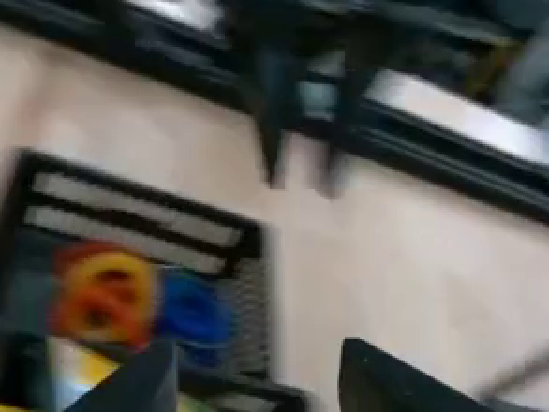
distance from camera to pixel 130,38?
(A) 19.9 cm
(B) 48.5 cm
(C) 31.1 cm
B
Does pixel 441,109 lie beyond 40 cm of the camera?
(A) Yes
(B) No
A
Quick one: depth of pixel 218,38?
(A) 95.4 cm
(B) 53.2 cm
B
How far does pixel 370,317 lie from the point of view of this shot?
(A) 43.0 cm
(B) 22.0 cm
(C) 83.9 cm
A
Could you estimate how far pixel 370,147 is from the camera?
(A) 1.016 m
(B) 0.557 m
B
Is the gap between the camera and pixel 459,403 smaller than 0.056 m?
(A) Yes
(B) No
B
